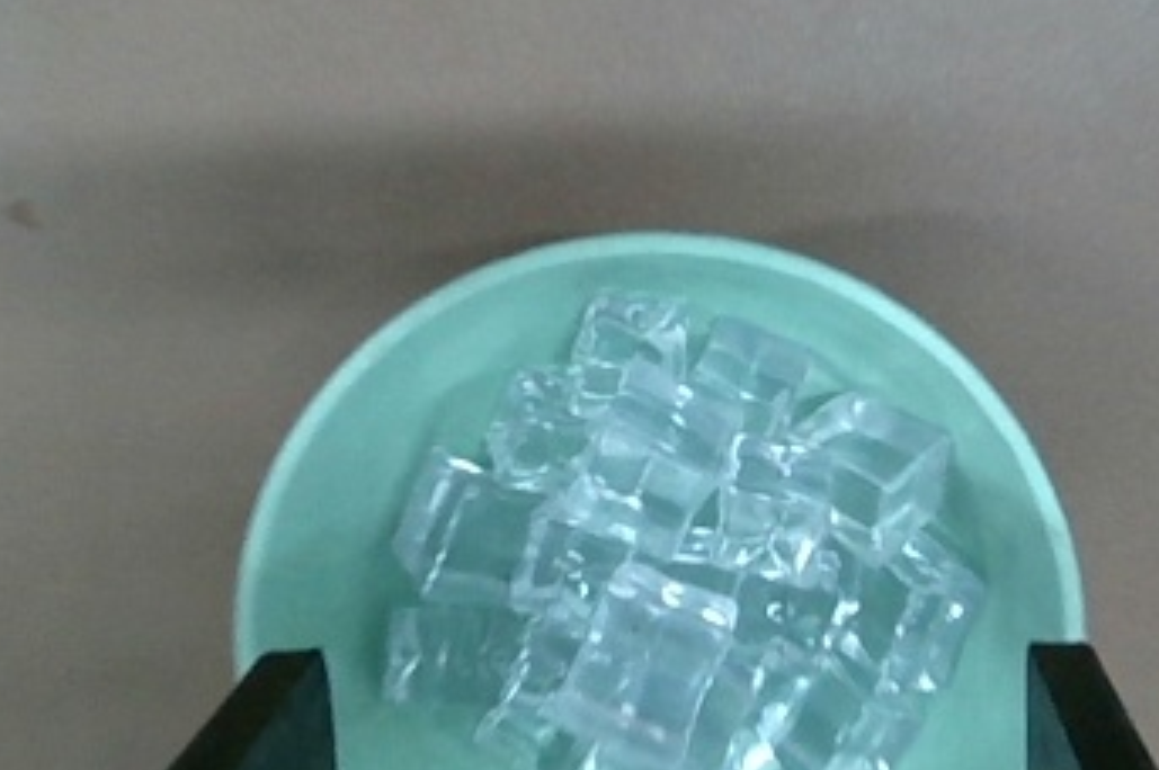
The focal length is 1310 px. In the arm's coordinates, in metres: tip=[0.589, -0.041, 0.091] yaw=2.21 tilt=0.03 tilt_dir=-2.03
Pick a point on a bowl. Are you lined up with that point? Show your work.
Bowl: pixel (322, 508)
Going straight down, the gripper lands at: (705, 507)
Error right in the image: about -0.062 m
Error up in the image: about 0.007 m
Image right, in the arm's axes = (cos(yaw), sin(yaw)) = (cos(2.21), sin(2.21)) = (-0.597, 0.803)
Image up, in the arm's axes = (-sin(yaw), cos(yaw)) = (-0.803, -0.597)
Move = error right * image right + error up * image up = -0.062 * (-0.597, 0.803) + 0.007 * (-0.803, -0.597) = (0.031, -0.054) m
Goal = tip + move = (0.589, -0.041) + (0.031, -0.054) = (0.620, -0.095) m
Length of the move = sqrt(0.031^2 + (-0.054)^2) = 0.062 m
Lined up (within 0.02 m)? 0.062 >= 0.02, so no
